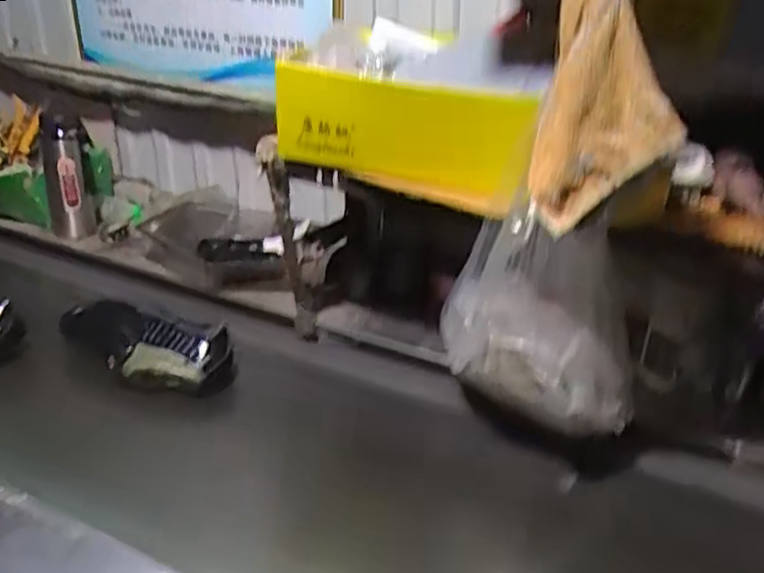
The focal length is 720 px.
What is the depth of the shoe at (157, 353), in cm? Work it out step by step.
Edges: (59, 328), (235, 366)
Physical size across the line of sight ≈ 24.4 cm
Apparent size = √((235 − 59)² + (366 − 328)²) = 180 px
Depth = focal length × physical size ÷ apparent size = 720 × 24.4 ÷ 180 = 97.6 cm
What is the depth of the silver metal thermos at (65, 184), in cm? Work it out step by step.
Edges: (58, 114), (72, 240)
Physical size across the line of sight ≈ 22.5 cm
Apparent size = √((72 − 58)² + (240 − 114)²) = 127 px
Depth = focal length × physical size ÷ apparent size = 720 × 22.5 ÷ 127 = 127.6 cm
